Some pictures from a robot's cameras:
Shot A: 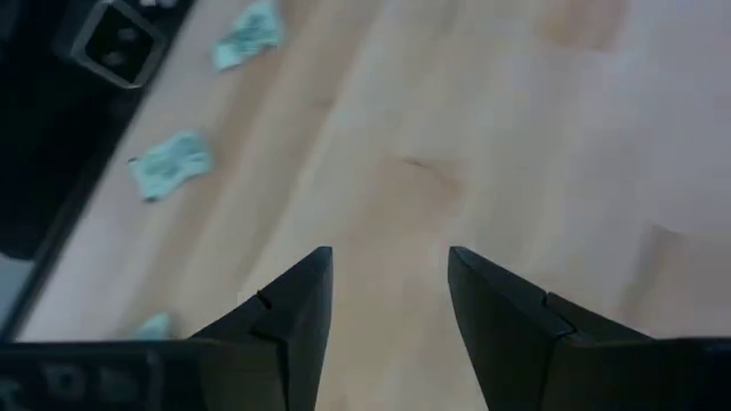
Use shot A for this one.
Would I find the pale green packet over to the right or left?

left

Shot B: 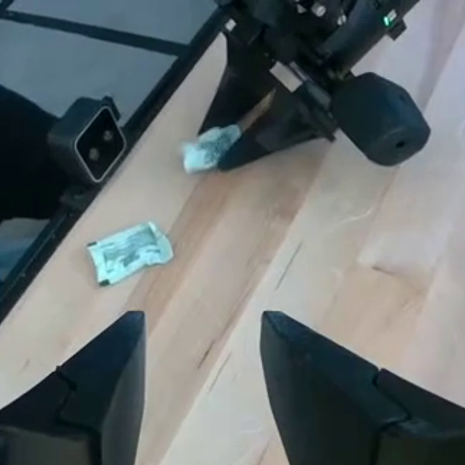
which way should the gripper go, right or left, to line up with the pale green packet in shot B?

left

